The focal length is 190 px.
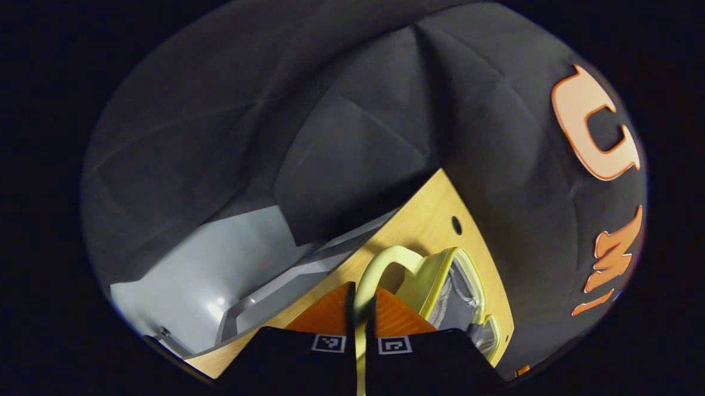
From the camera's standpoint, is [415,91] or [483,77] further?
[415,91]

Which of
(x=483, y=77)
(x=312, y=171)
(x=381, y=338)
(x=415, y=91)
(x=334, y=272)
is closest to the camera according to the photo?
(x=381, y=338)

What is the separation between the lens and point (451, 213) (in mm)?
479

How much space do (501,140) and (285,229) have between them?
3.624ft

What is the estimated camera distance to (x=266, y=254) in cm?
91.1

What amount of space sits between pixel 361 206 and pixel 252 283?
71.9 cm

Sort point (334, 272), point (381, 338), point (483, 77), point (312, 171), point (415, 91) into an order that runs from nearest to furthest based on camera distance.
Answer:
point (381, 338) < point (334, 272) < point (483, 77) < point (415, 91) < point (312, 171)

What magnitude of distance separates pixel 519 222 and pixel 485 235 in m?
0.145

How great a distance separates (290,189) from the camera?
0.814 m

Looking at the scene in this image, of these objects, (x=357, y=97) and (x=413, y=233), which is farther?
(x=357, y=97)

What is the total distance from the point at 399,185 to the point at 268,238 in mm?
758

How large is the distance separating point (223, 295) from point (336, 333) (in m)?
0.999

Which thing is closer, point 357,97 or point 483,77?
point 483,77

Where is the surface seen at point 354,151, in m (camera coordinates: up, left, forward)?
(0.189, -0.006, 0.659)

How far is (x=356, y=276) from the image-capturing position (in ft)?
0.762

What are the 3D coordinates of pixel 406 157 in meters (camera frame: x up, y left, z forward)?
(0.161, -0.189, 0.634)

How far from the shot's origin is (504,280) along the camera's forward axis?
0.515 meters

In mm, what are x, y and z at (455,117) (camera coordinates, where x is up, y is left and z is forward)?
(273, -298, 451)

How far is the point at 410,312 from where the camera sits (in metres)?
0.091

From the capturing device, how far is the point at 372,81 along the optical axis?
1.550ft

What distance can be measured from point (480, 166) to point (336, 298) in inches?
21.99

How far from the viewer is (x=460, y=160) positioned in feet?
1.661

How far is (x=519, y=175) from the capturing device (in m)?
0.383
